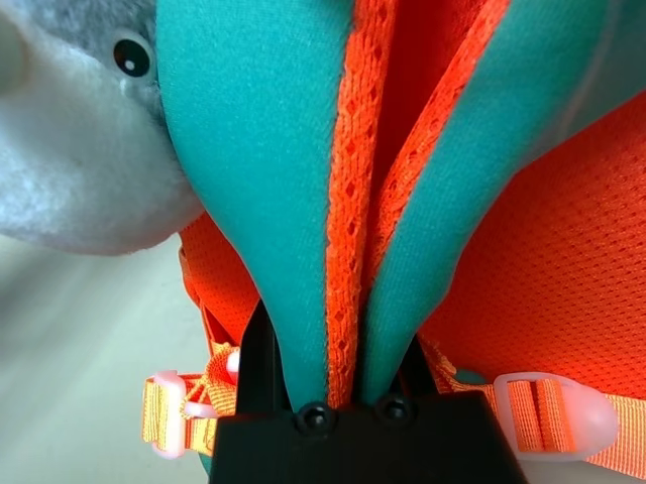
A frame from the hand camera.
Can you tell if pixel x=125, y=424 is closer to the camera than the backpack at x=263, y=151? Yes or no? No.
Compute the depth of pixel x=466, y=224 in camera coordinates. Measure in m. 0.063 m.
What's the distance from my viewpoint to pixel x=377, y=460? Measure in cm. 6.2 cm.
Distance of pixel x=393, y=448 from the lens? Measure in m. 0.063 m.
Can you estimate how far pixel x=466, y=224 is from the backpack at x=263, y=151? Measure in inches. 1.3 in.
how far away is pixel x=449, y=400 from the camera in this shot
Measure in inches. 2.7 in.
